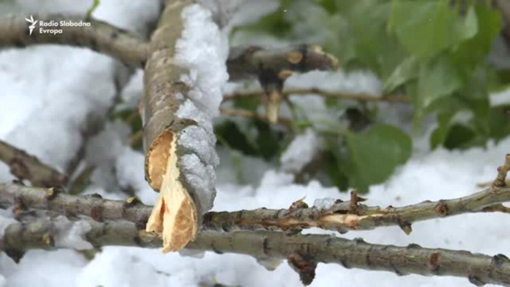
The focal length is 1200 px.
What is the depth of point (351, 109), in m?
1.342
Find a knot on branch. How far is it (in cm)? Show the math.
Position in the image: (303, 267)
Endpoints: (291, 253), (313, 280)
Size in the image = √((313 − 291)² + (280 − 253)²) = 35 px
Physical size ≈ 2.6 cm
Distance from the camera = focal length × physical size / size in the image = 1200 × 2.6 / 35 = 89.1 cm
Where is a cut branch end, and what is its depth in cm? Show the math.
Position in the image: (172, 204)
Endpoints: (164, 132), (177, 250)
Size in the image = √((177 − 164)² + (250 − 132)²) = 119 px
Physical size ≈ 8.1 cm
Distance from the camera = focal length × physical size / size in the image = 1200 × 8.1 / 119 = 81.7 cm
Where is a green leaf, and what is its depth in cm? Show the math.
Position in the image: (375, 154)
Endpoints: (349, 178), (401, 131)
Size in the image = √((401 − 349)² + (178 − 131)²) = 70 px
Physical size ≈ 7.1 cm
Distance from the camera = focal length × physical size / size in the image = 1200 × 7.1 / 70 = 121.7 cm
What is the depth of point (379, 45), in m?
1.272
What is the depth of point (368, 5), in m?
1.280
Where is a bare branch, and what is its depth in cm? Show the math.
Position in the image: (318, 92)
Endpoints: (225, 94), (405, 97)
Size in the image = √((405 − 225)² + (97 − 94)²) = 180 px
Physical size ≈ 19.8 cm
Distance from the camera = focal length × physical size / size in the image = 1200 × 19.8 / 180 = 132.0 cm
